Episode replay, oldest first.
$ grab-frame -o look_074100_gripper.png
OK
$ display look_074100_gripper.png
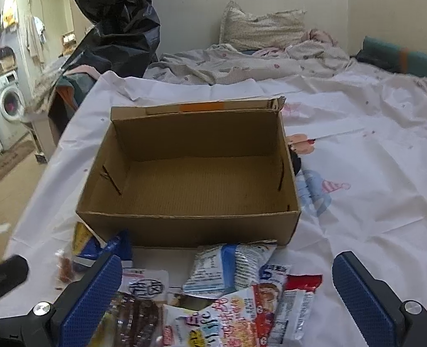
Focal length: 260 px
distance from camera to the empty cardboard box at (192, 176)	437 mm.
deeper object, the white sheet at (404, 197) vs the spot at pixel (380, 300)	The white sheet at (404, 197).
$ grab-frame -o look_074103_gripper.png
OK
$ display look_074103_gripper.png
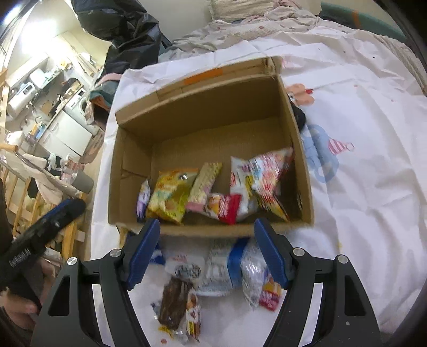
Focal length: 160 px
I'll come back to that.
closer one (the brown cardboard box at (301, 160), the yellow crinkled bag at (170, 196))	The brown cardboard box.
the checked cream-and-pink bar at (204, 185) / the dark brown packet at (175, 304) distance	192 mm.
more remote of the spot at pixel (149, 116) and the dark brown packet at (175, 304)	The spot at pixel (149, 116).
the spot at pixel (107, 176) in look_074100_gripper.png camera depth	383 mm.
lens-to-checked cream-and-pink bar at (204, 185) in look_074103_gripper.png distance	250 mm.
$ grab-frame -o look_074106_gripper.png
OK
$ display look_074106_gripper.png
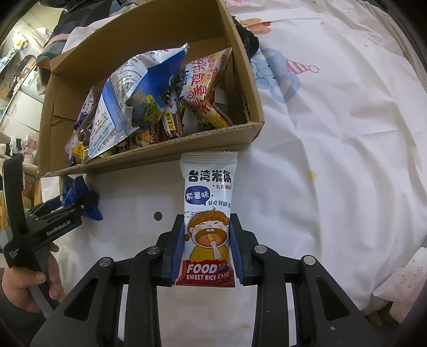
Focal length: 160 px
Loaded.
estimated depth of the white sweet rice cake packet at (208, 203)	108 mm.
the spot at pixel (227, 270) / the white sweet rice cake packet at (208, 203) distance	47 mm.
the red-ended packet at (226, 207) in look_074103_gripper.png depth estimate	218 mm.
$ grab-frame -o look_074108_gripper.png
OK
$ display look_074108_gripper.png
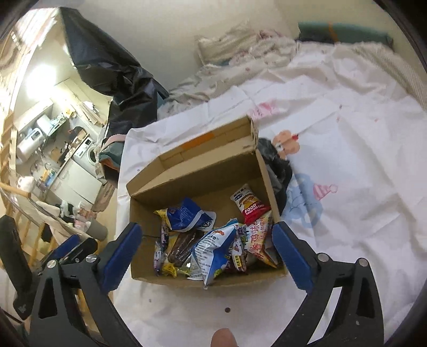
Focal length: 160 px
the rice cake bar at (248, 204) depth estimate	253 mm.
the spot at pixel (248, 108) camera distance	551 mm.
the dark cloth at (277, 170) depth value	313 mm.
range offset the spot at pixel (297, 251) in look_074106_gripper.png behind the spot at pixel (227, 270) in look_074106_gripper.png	35 mm.
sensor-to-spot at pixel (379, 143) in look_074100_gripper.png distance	449 mm.
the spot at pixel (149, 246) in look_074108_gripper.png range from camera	325 mm.
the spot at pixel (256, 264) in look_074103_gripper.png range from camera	153 mm.
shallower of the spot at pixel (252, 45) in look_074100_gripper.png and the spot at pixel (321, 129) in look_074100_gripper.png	The spot at pixel (321, 129) in look_074100_gripper.png.
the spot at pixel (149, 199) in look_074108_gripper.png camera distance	347 mm.
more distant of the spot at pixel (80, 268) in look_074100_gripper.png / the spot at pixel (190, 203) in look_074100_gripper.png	The spot at pixel (190, 203) in look_074100_gripper.png.
